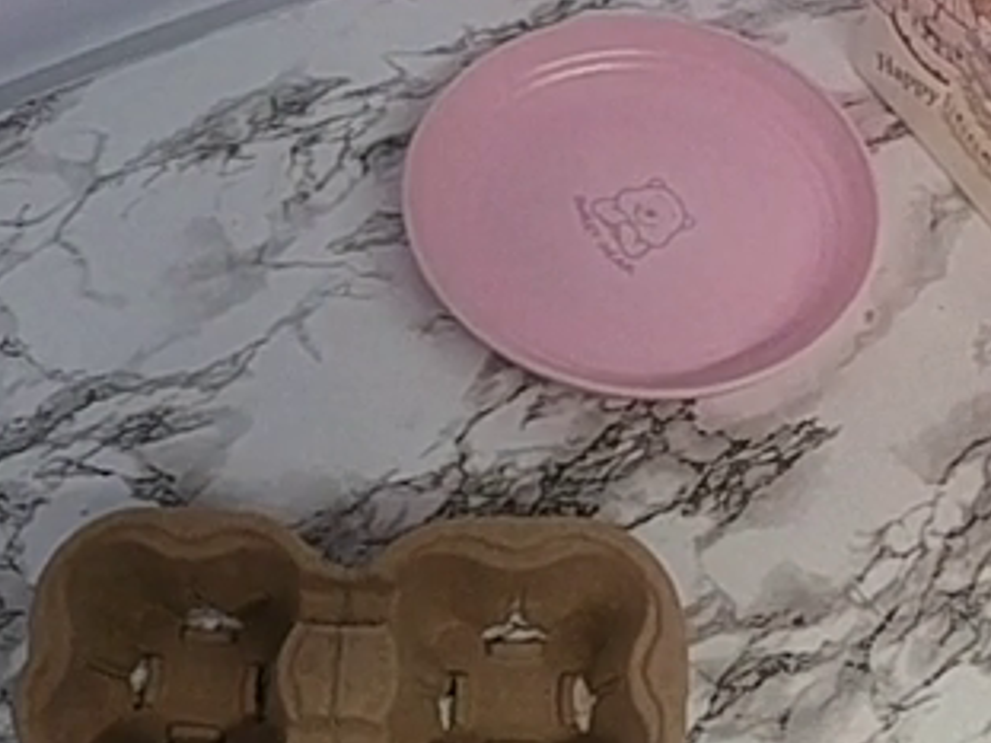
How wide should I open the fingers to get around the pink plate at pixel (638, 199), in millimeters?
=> 197 mm, roughly.
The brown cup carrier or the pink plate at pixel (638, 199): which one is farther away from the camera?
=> Farther: the pink plate
